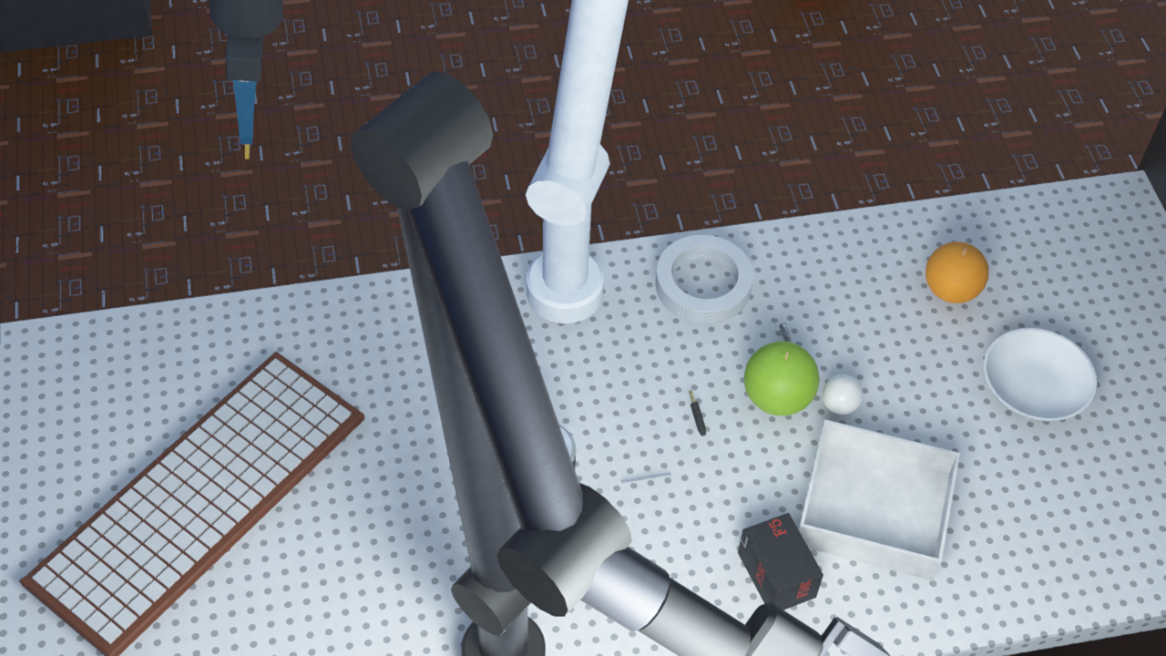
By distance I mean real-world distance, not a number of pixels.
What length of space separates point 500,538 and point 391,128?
1.519ft

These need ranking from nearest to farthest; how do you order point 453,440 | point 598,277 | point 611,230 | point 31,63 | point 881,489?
point 453,440, point 881,489, point 598,277, point 611,230, point 31,63

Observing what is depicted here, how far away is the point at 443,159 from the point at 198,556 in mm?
754

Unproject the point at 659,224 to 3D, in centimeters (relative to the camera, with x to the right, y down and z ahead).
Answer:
(14.6, -19.9, 313.2)

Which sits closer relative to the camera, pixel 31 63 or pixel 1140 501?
pixel 1140 501

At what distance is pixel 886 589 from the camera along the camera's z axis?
5.373 feet

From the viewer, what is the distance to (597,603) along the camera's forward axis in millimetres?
1076

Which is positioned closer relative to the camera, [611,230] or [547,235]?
[547,235]

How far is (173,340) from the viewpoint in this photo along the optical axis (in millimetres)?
1793

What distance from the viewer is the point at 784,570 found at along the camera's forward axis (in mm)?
1589

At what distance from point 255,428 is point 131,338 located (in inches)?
7.83

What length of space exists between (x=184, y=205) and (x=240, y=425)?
1.513 meters

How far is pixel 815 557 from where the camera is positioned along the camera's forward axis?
165.7 cm

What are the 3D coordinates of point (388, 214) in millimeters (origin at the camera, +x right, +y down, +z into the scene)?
(-374, -218, 3128)

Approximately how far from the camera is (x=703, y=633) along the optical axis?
109.0 cm

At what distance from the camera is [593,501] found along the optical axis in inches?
42.09

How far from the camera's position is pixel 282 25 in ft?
11.236
